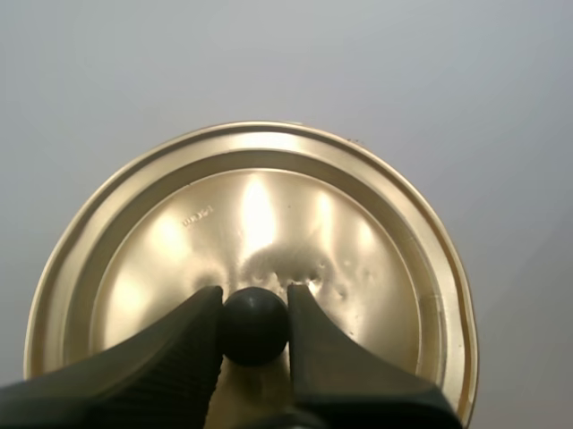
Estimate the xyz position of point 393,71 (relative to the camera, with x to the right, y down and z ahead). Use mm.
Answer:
(108, -153, 372)

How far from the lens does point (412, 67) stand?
373 millimetres

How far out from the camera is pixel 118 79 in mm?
356

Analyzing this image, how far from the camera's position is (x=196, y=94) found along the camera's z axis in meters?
0.361

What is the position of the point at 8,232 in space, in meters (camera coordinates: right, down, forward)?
(-0.269, 0.018, 0.326)

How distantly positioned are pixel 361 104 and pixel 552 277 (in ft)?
1.075

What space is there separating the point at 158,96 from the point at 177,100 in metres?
0.020

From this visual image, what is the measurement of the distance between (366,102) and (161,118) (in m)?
0.215

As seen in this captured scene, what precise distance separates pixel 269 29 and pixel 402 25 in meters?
0.145

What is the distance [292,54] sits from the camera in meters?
0.369

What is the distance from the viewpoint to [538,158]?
397 mm

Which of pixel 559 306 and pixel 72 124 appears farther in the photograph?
pixel 559 306

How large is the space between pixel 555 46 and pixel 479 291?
29.0 cm

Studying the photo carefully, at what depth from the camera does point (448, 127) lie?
1.241 ft

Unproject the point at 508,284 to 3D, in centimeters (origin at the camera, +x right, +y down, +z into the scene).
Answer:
(26.4, 8.7, 42.2)

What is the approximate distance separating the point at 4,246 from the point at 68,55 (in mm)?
199

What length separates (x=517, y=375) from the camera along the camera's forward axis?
1.486ft

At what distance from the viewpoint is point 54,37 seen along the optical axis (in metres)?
0.353

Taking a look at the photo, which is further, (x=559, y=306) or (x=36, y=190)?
(x=559, y=306)

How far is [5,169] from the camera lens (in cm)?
33.0
